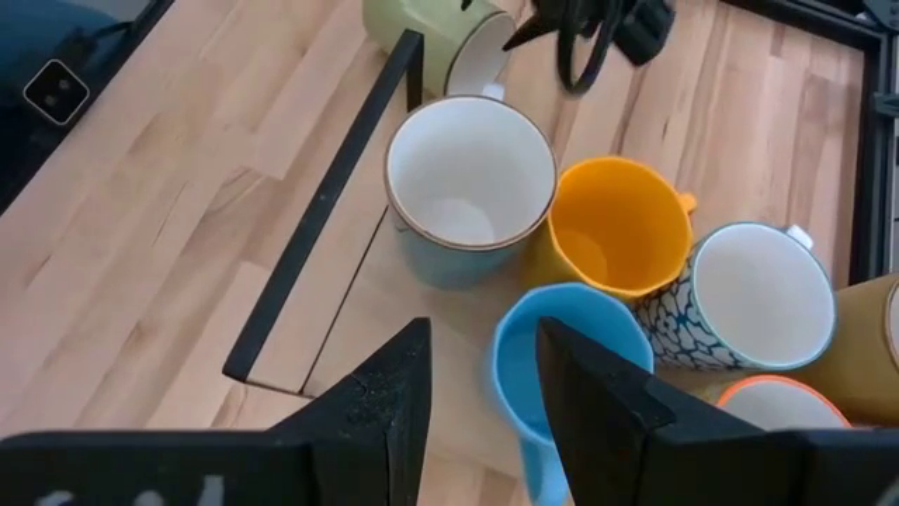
(1) What distance is the blue ceramic mug located at (469, 167) from the robot's fingertips? I need it in centimetres.
Solution: 18.4 centimeters
(2) What distance is the orange mug located at (613, 239) from the robot's fingertips? I need it in centimetres.
Solution: 26.2 centimeters
